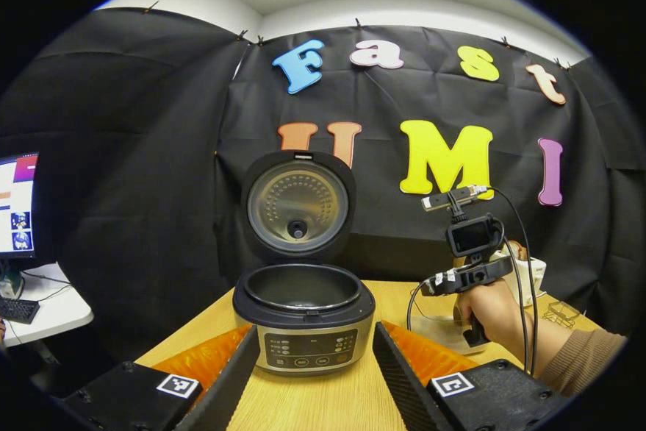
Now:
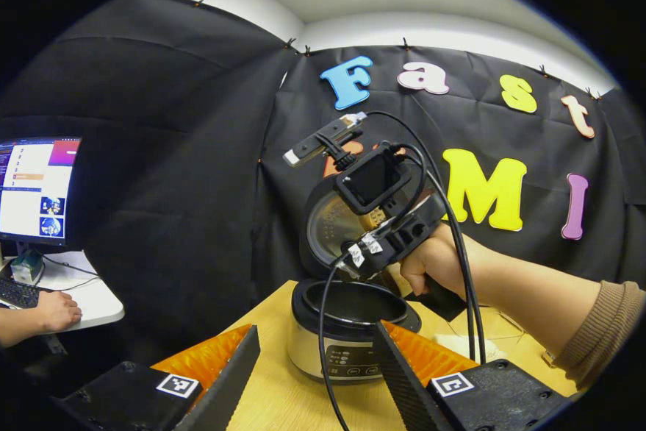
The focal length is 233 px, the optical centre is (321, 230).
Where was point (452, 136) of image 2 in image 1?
[409, 108]
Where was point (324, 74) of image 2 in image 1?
[276, 61]
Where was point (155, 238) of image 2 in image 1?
[121, 241]
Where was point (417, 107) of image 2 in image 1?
[371, 83]
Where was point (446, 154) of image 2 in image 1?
[404, 126]
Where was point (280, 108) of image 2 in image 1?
[233, 99]
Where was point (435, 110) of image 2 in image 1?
[390, 84]
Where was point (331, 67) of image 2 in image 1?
[282, 53]
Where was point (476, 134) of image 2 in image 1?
[435, 104]
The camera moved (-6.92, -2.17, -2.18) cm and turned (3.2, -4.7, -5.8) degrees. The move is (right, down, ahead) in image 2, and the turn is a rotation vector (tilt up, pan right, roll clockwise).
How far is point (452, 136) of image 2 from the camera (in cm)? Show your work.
In image 1: (409, 108)
Lens distortion: too large to triangulate
Estimated depth ≈ 69.0 cm
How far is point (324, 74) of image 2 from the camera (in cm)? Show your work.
In image 1: (276, 61)
Lens distortion: too large to triangulate
Estimated depth ≈ 90.8 cm
